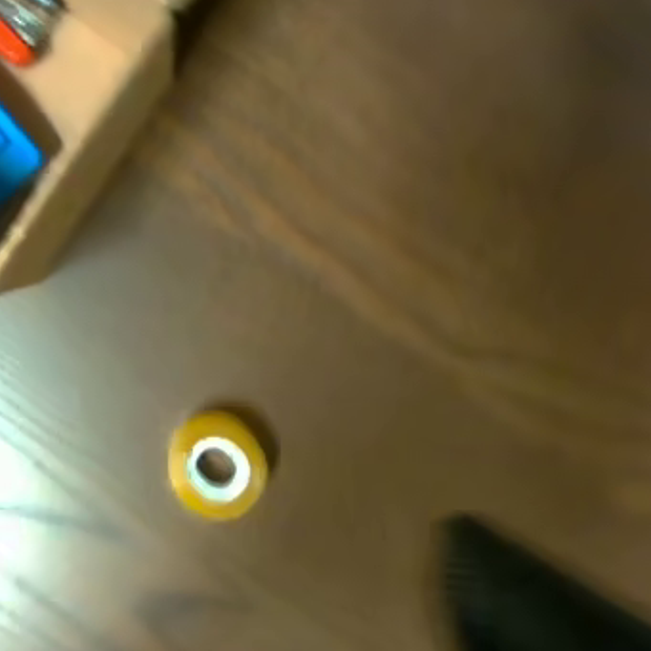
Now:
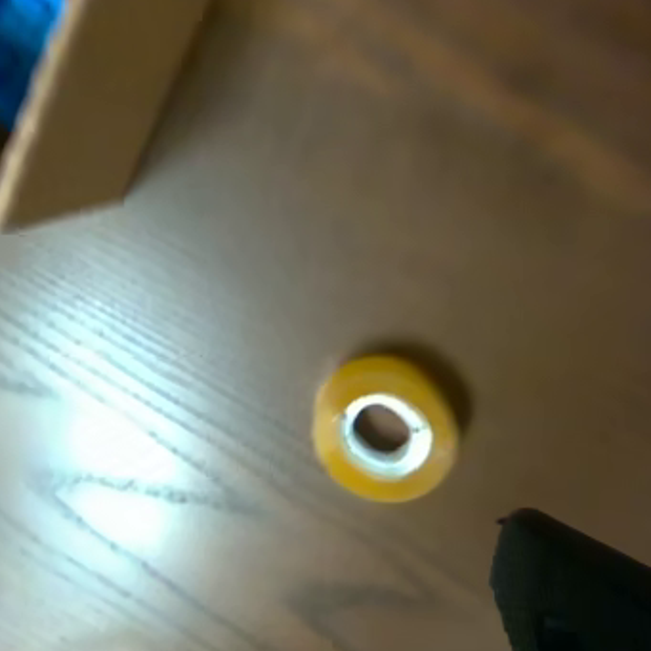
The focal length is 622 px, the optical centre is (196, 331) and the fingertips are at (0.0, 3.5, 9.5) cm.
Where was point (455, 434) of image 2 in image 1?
[265, 471]
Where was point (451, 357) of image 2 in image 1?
[266, 417]
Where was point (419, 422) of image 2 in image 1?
[242, 461]
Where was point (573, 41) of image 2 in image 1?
[348, 220]
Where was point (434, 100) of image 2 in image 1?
[265, 243]
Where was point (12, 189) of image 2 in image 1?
out of view
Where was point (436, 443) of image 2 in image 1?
[252, 477]
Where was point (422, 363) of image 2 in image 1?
[246, 420]
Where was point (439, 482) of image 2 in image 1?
[253, 504]
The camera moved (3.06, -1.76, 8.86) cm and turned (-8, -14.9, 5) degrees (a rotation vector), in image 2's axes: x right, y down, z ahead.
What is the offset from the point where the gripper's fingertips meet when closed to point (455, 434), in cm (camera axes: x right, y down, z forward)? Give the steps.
Same point in image 1: (265, 471)
Lens distortion: small
With the camera's turn undone = (265, 471) rotated by (8, 14.9, -5) degrees = (443, 374)
Parallax in y = 374 − 434 = -60 px
Pixels from centre = 374 − 331 = 43 px
Depth = (focal length × move down − pixels from centre × move ahead) ÷ parallax = (622 × (-1.76) − 43 × 8.86) ÷ (-60) = (-1094.72 − 380.98) ÷ (-60) = -1475.7 ÷ (-60) = 24.6 cm
Right of the camera = (x − centre x) × depth ÷ focal length = (455 − 196) × 24.6 ÷ 622 = 10.2 cm
Down from the camera = (y − centre y) × depth ÷ focal length = (434 − 331) × 24.6 ÷ 622 = 4.1 cm
From the fingertips = (right, down, depth) − fingertips = (10.2, 4.1, 24.6) − (0.0, 3.5, 9.5) = (10.2, 0.6, 15.1) cm
Would closing now pinch that exact spot? no
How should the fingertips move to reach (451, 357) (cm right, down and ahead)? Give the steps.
Same point in image 1: (266, 417)
Lens distortion: small
With the camera's turn undone = (266, 417) rotated by (8, 14.9, -5) degrees = (441, 318)
Parallax in y = 318 − 357 = -39 px
Pixels from centre = 318 − 331 = -13 px
Depth = (focal length × move down − pixels from centre × move ahead) ÷ parallax = (622 × (-1.76) − (-13) × 8.86) ÷ (-39) = (-1094.72 − (-115.18)) ÷ (-39) = -979.54 ÷ (-39) = 25.1 cm
Right of the camera = (x − centre x) × depth ÷ focal length = (451 − 196) × 25.1 ÷ 622 = 10.3 cm
Down from the camera = (y − centre y) × depth ÷ focal length = (357 − 331) × 25.1 ÷ 622 = 1.0 cm
From the fingertips = (right, down, depth) − fingertips = (10.3, 1.0, 25.1) − (0.0, 3.5, 9.5) = (10.3, -2.5, 15.6) cm
Would closing now pinch that exact spot? no
